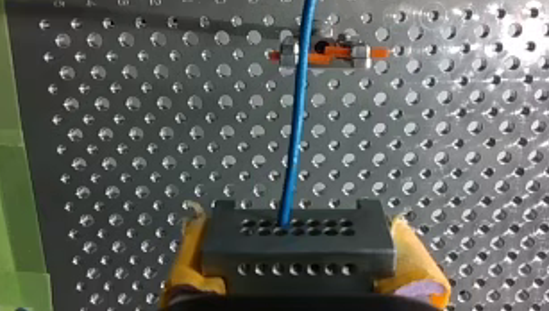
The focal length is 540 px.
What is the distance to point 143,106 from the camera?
1.152 ft

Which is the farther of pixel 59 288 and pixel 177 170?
pixel 59 288

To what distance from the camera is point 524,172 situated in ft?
1.151

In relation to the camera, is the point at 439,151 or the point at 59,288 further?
the point at 59,288

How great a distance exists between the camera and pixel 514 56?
33.3 centimetres

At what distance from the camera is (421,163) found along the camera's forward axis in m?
0.352

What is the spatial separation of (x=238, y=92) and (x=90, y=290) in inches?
7.03

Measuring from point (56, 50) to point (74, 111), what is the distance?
0.129 ft

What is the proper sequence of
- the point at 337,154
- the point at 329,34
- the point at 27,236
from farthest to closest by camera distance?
the point at 27,236
the point at 337,154
the point at 329,34

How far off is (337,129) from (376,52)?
0.546 ft

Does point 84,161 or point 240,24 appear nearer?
point 240,24

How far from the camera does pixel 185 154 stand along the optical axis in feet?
1.175

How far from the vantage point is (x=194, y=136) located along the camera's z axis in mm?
355

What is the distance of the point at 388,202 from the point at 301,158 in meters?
0.067

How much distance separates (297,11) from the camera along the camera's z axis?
0.332m

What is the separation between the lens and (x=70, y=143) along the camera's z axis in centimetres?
36.0

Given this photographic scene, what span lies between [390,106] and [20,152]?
0.804 feet

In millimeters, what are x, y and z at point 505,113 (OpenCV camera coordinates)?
(147, -27, 342)

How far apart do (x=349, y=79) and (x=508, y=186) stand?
128mm

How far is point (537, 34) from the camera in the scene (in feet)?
1.080

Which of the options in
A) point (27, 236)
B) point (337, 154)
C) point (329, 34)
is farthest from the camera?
point (27, 236)

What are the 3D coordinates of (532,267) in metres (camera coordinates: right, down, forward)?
(0.177, 0.077, 0.367)

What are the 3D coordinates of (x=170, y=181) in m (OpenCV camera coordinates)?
(-0.070, 0.017, 0.363)
